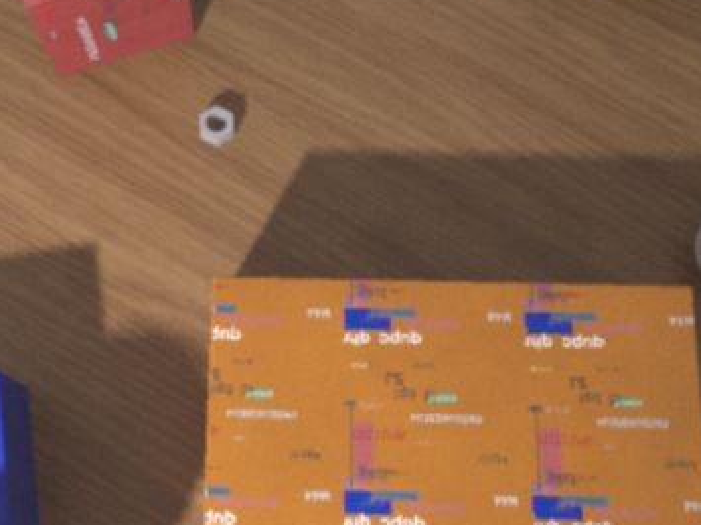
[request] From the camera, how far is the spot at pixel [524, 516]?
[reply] approx. 15.6 inches
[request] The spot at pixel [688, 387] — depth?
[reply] approx. 16.4 inches
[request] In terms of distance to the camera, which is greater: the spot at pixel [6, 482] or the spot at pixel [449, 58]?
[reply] the spot at pixel [449, 58]
